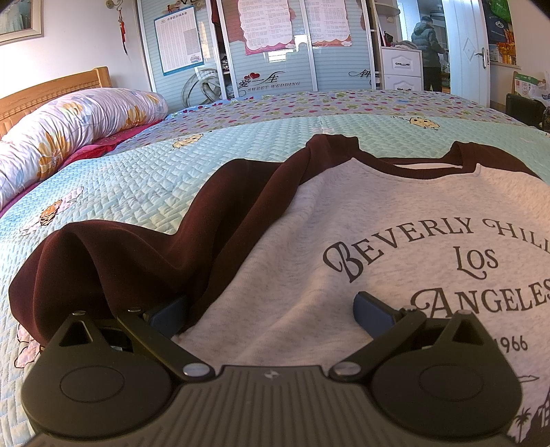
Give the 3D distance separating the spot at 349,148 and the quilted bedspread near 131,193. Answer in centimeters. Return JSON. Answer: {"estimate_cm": 31.4}
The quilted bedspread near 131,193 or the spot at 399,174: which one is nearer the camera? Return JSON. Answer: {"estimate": "spot at 399,174"}
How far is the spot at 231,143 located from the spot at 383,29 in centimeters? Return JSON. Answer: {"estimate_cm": 209.1}
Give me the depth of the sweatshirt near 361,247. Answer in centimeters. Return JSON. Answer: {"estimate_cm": 16.1}
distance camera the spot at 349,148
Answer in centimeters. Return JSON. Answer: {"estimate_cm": 26.7}
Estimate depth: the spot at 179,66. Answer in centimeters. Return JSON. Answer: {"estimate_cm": 171.6}
